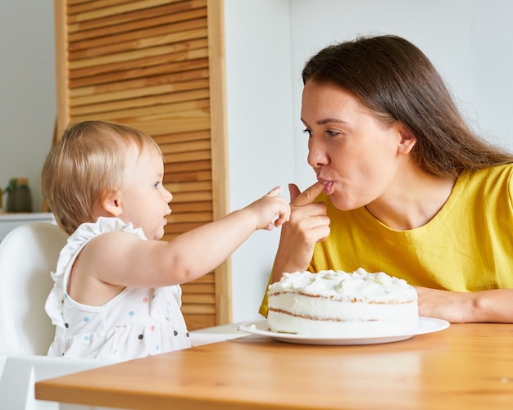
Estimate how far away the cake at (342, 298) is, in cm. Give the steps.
Edge pixels: (267, 301), (417, 301)
True span ≈ 19.9 cm
Span in pixels = 417 − 267 = 150 px
Focal length ≈ 670 px
Depth = focal length × true span / span in pixels = 670 × 19.9 / 150 = 88.9 cm
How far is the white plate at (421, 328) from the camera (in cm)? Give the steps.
Edge pixels: (239, 329), (448, 327)
True span ≈ 27.3 cm
Span in pixels = √((448 − 239)² + (329 − 327)²) = 209 px
Depth = focal length × true span / span in pixels = 670 × 27.3 / 209 = 87.5 cm
